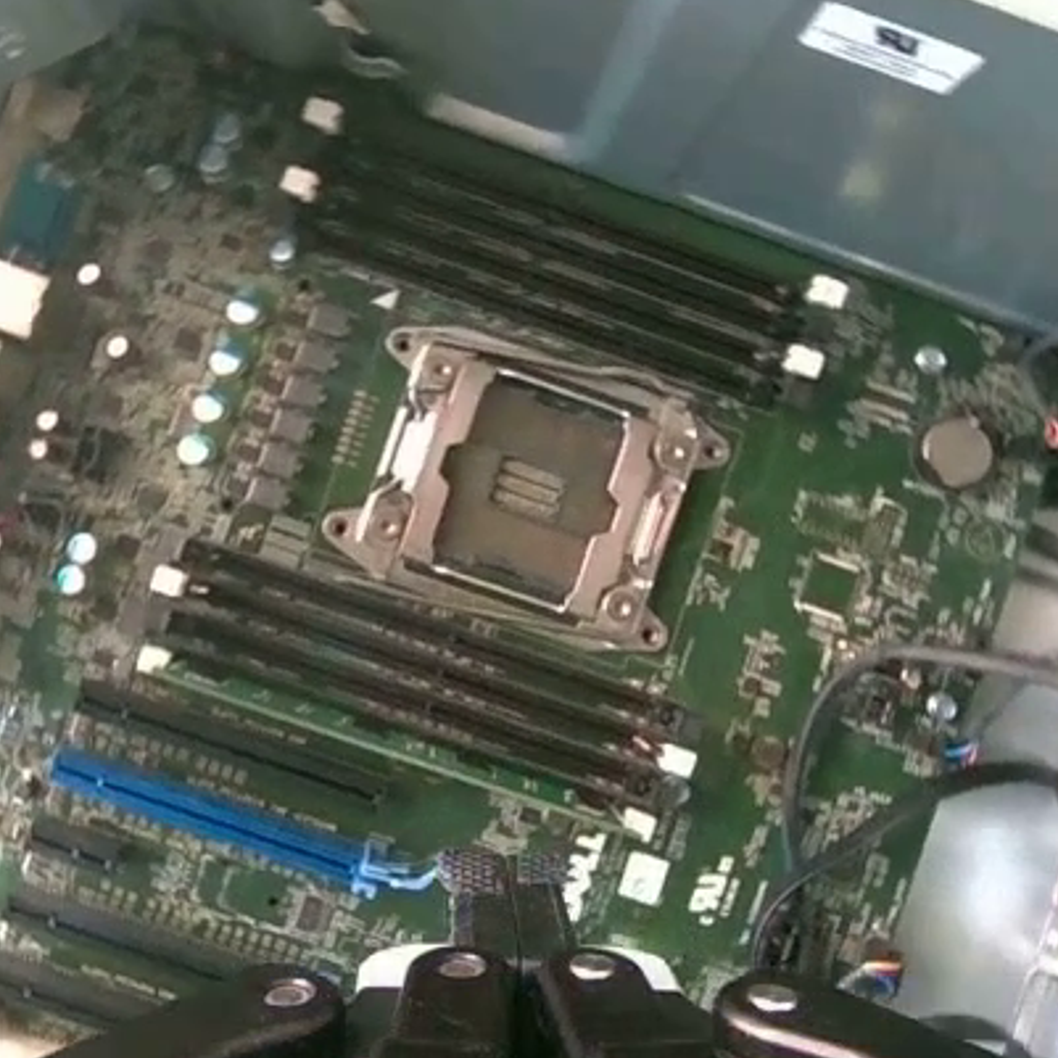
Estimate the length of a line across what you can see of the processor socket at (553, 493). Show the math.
Real size ≈ 8.2 cm
Endpoints: (392, 440), (667, 531)
Size in pixels = √((667 - 392)² + (531 - 440)²) = 290 px
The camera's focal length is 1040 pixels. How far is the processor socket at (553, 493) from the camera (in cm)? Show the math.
Distance from the camera = focal length · real size / size in pixels = 1040 · 8.2 / 290 = 29.4 cm
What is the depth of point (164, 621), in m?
0.276
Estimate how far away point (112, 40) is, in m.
0.300
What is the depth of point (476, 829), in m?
0.298
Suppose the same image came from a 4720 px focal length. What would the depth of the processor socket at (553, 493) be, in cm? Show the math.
Distance from the camera = focal length · real size / size in pixels = 4720 · 8.2 / 290 = 133.5 cm
